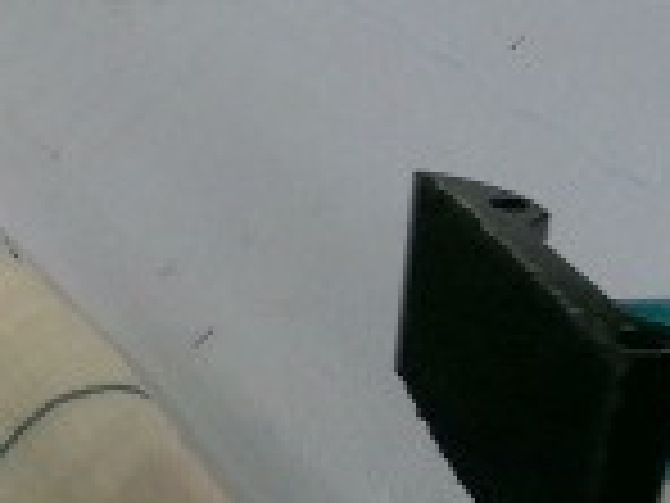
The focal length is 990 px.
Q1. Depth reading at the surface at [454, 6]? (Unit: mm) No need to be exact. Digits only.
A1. 211

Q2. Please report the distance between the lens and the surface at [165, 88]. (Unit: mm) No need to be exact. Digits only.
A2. 196

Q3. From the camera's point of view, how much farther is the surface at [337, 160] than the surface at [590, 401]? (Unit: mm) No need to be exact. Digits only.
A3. 112

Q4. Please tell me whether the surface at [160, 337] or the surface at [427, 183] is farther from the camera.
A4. surface at [160, 337]

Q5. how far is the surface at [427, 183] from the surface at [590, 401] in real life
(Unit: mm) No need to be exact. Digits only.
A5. 32

